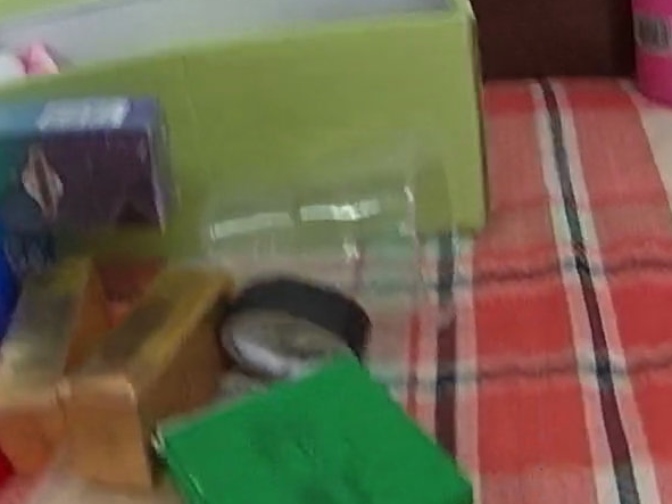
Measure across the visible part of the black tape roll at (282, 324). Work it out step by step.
True size ~ 4.6 cm
Edge pixels: (220, 338), (366, 313)
Size in the image = sqrt((366 - 220)**2 + (338 - 313)**2) = 148 px
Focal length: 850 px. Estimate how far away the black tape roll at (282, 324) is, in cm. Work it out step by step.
Depth = focal length * true size / size in the image = 850 * 4.6 / 148 = 26.4 cm
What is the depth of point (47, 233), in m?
0.301
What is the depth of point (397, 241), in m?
0.298
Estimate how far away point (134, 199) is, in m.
0.266
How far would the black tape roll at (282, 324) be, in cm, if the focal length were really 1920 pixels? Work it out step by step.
Depth = focal length * true size / size in the image = 1920 * 4.6 / 148 = 59.7 cm
